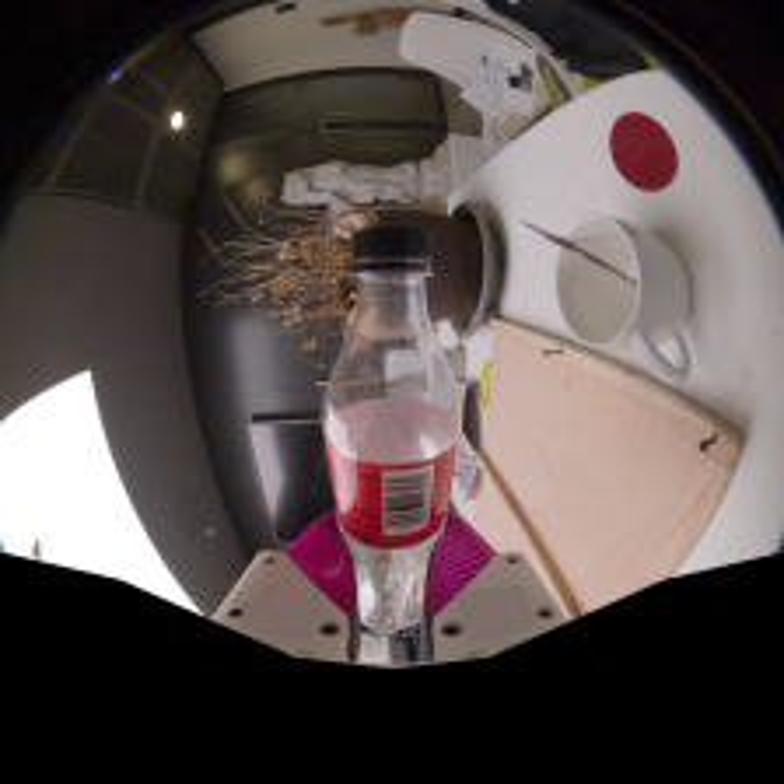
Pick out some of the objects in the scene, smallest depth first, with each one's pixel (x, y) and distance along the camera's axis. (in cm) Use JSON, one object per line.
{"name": "light wooden board", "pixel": [607, 477], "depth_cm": 23.7}
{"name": "thin brown stick", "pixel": [544, 554], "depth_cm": 33.2}
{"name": "dark plant pot", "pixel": [453, 288], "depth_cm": 47.8}

